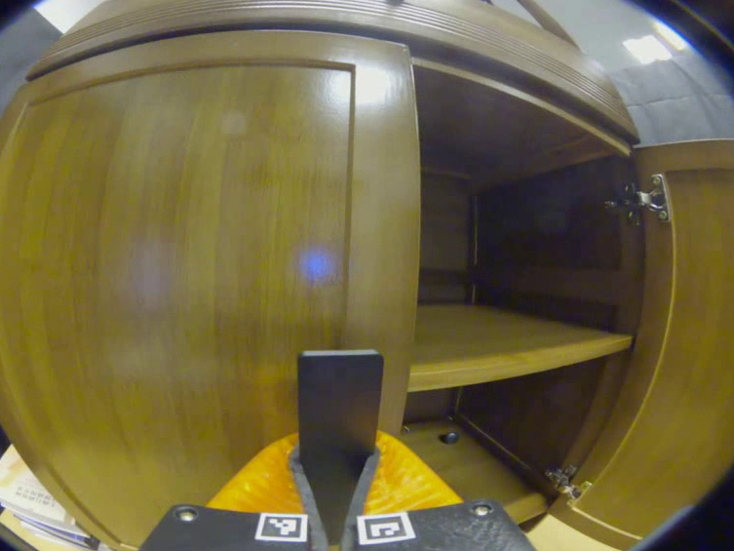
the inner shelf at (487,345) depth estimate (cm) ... 23.5
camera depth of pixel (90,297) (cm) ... 10.9
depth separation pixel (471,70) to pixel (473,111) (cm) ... 6.4
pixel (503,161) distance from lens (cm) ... 38.1
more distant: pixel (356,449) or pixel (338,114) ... pixel (338,114)
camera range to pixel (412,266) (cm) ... 15.6
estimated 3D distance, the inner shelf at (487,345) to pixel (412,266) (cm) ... 12.9
